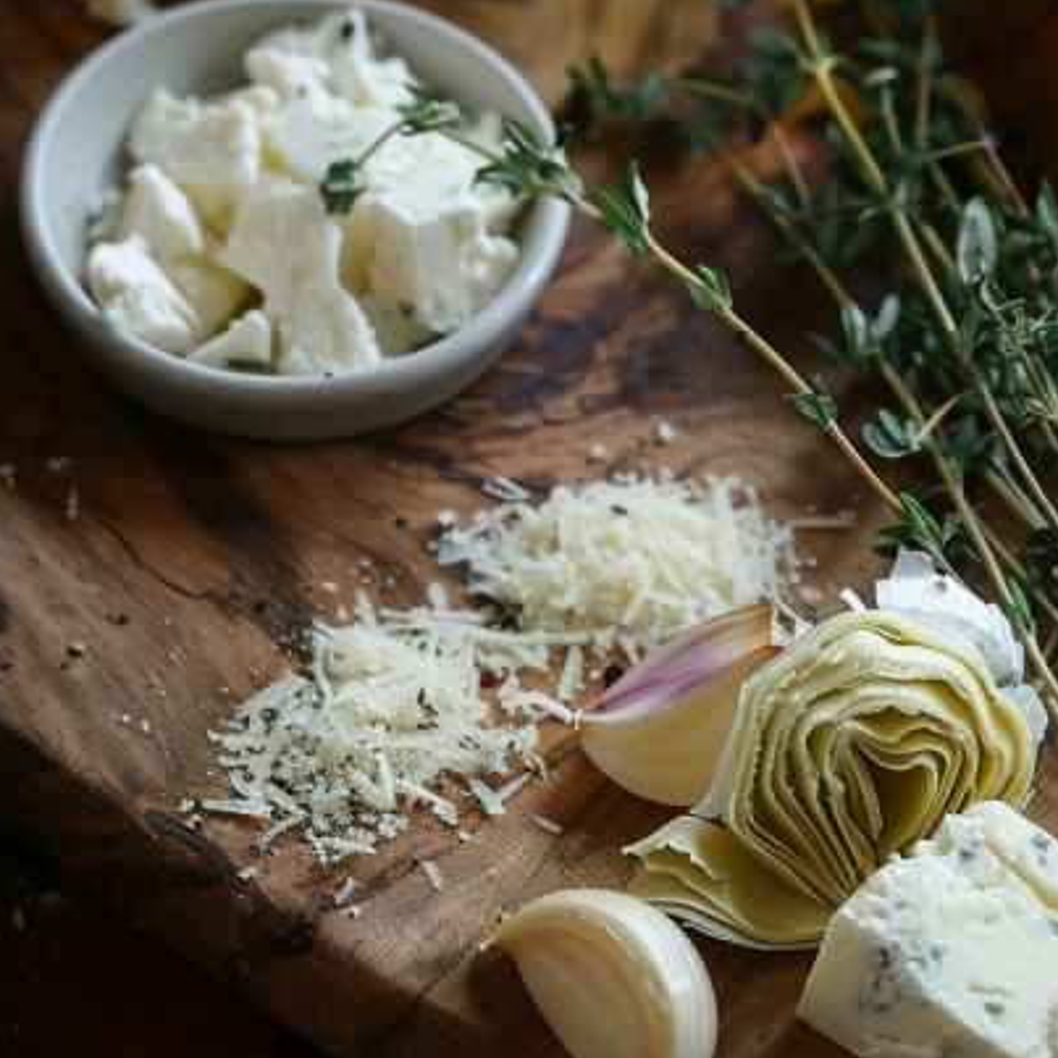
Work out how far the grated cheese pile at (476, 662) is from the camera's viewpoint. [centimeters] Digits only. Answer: 49.1
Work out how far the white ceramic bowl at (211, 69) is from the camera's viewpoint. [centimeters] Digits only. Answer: 56.4
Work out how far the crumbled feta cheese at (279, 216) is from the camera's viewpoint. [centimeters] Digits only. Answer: 51.6
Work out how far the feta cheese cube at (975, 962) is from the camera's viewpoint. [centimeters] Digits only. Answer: 44.1
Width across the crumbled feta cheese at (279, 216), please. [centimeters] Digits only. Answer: 6.3
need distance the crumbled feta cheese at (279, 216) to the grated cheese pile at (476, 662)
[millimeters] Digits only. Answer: 72
